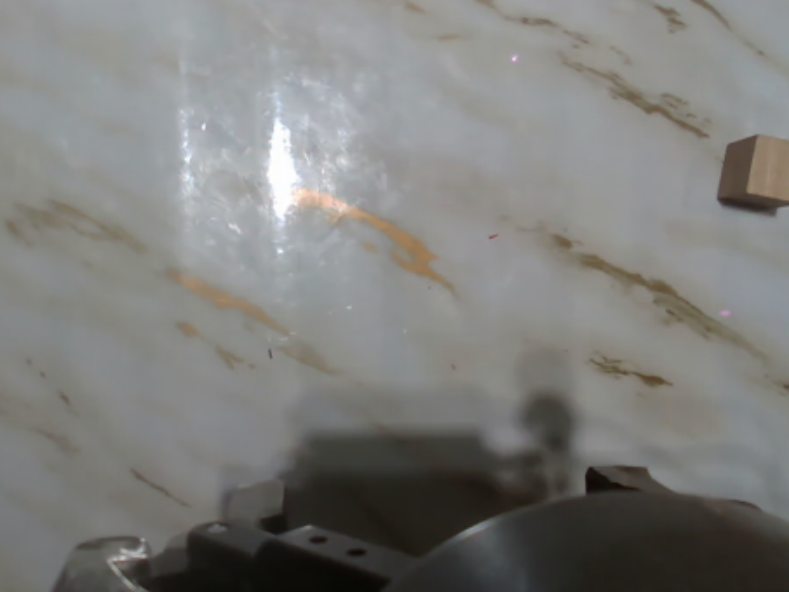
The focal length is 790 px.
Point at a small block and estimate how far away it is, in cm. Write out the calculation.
Position in the image: (763, 180)
Endpoints: (759, 206), (771, 138)
Size in pixels = sqrt((771 - 759)^2 + (206 - 138)^2) = 69 px
Real size: about 3.4 cm
Depth = focal length * real size / size in pixels = 790 * 3.4 / 69 = 38.9 cm
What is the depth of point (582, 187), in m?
0.425
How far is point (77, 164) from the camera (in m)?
0.426
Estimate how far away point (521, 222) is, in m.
0.426
